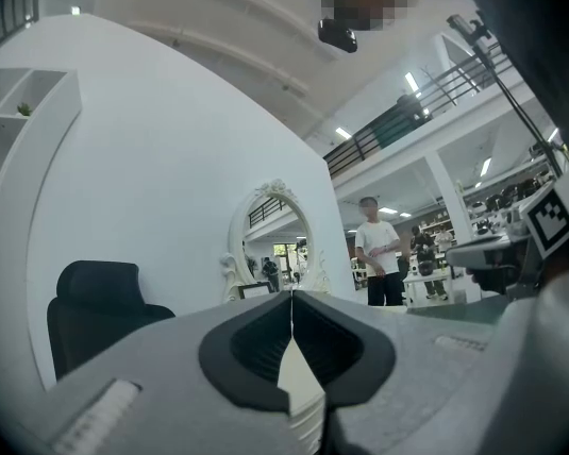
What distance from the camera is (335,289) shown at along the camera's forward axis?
1.026 meters

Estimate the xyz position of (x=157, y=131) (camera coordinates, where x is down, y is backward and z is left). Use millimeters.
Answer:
(-486, -637, 674)

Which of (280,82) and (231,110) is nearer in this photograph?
(231,110)

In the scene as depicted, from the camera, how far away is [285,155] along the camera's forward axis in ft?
3.798

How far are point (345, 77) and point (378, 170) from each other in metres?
2.774

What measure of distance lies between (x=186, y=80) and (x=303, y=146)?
110.1 cm

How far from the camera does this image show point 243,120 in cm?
100.4

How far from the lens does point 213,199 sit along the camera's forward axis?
75.4 centimetres

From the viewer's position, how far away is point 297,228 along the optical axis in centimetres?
104.5

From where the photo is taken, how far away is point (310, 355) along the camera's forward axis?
3.55 inches

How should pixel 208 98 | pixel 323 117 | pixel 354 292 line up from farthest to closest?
pixel 323 117
pixel 354 292
pixel 208 98

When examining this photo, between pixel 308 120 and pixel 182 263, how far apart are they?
16.967 feet

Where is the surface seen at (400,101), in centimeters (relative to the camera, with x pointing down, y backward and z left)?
(-268.4, -234.7, -248.1)

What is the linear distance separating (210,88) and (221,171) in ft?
2.512

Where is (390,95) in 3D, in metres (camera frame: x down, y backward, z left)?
(-3.545, -2.966, -2.851)

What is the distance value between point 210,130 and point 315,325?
3.558 ft

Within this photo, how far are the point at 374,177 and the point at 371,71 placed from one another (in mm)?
2962

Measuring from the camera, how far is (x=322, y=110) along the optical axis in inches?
154.78

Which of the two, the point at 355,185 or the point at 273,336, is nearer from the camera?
the point at 273,336

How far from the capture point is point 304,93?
11.665 feet

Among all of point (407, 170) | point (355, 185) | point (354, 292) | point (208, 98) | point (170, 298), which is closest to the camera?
point (170, 298)

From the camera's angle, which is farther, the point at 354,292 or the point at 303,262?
the point at 354,292

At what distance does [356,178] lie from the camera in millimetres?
3092
